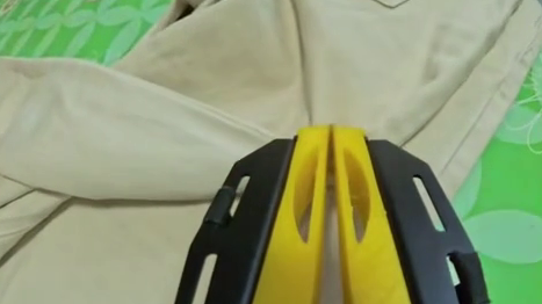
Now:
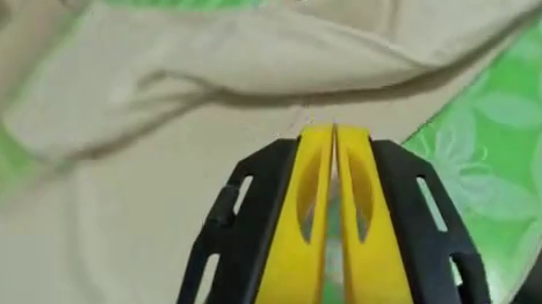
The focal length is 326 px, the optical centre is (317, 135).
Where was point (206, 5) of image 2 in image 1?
[65, 49]
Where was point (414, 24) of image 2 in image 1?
[371, 106]
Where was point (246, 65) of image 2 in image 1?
[108, 185]
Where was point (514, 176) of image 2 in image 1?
out of view
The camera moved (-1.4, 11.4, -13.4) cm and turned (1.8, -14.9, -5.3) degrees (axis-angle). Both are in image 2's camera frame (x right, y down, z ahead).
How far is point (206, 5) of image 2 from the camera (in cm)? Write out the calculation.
Same point in image 1: (65, 49)
Lens distortion: too large to triangulate
Depth ≈ 56.2 cm
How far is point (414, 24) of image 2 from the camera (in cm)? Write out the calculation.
Same point in image 1: (371, 106)
Lens distortion: too large to triangulate
Depth ≈ 33.7 cm
